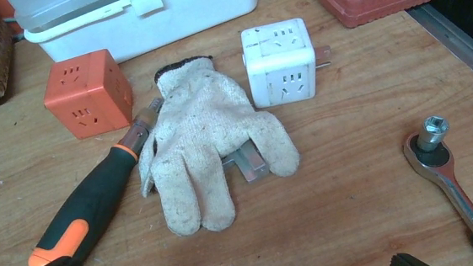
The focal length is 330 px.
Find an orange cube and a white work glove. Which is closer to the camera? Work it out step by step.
Orange cube: at (88, 96), depth ≈ 29.5 cm
White work glove: at (207, 117), depth ≈ 26.3 cm
Compare the depths: 26.3 < 29.5
Closer: white work glove
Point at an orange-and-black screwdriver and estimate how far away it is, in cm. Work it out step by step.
Location: (86, 214)
Endpoints: (86, 176), (120, 200)
Size in pixels = √((120 - 86)² + (200 - 176)²) = 42 px
Actual size ≈ 3.4 cm
Distance = focal length × actual size / size in pixels = 330 × 3.4 / 42 = 26.7 cm
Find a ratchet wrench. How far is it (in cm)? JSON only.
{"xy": [427, 153], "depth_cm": 24.3}
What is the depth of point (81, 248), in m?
0.245
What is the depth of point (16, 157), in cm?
34.7
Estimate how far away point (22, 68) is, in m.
0.438
